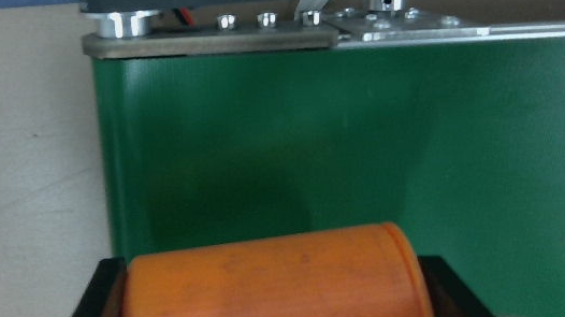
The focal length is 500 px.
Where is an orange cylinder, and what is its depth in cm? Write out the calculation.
Pixel: (344, 288)
Endpoints: (126, 285), (424, 285)
Size in the image = 424 - 126 = 298 px
Actual size ~ 8.3 cm
Depth = focal length * actual size / size in the image = 500 * 8.3 / 298 = 13.9 cm
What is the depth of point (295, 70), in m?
0.162
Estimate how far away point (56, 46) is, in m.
0.223
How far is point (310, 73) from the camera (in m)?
0.163
